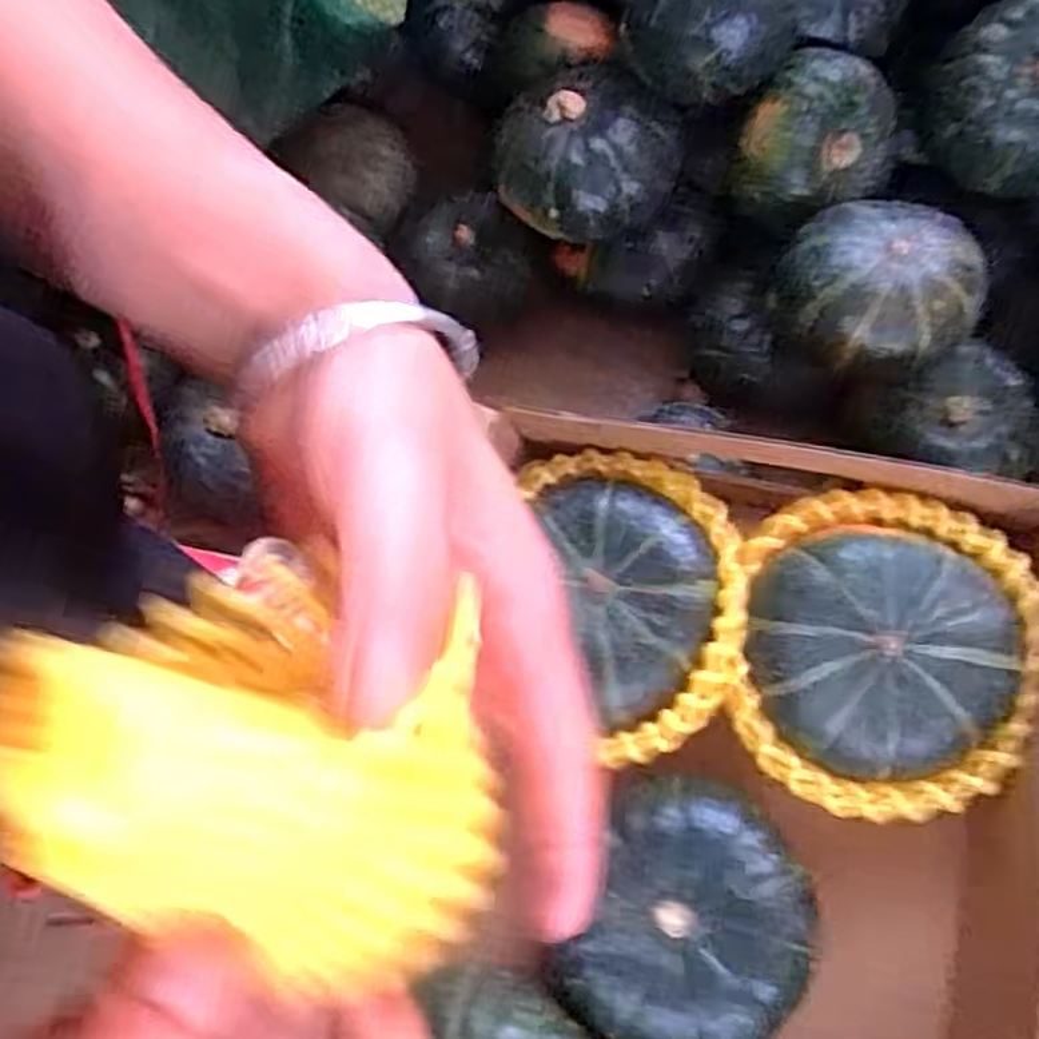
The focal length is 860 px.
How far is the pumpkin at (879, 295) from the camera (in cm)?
39.2
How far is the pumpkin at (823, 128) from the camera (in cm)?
41.2
